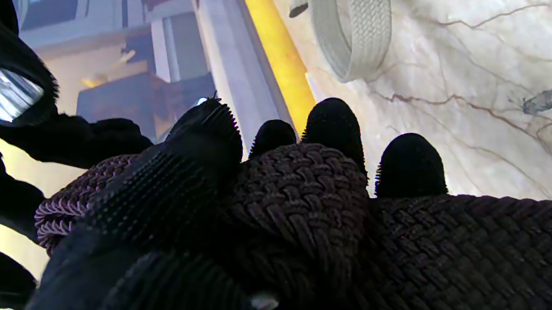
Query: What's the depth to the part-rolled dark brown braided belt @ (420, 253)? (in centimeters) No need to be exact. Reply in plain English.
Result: The camera is separated from the part-rolled dark brown braided belt @ (420, 253) by 9 cm.
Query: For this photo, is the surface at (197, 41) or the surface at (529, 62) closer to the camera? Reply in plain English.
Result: In the comparison between the surface at (197, 41) and the surface at (529, 62), the closer to the camera is the surface at (529, 62).
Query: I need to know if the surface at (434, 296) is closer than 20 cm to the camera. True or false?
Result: True.
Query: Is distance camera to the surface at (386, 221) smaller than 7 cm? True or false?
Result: False.
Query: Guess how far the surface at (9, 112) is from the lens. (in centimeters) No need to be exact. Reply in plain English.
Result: In camera coordinates, the surface at (9, 112) has a depth of 10 cm.
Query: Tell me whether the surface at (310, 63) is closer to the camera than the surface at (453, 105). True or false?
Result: False.
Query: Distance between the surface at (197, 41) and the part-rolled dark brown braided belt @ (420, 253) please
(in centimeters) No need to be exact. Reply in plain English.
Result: The distance from the surface at (197, 41) to the part-rolled dark brown braided belt @ (420, 253) is 66 cm.
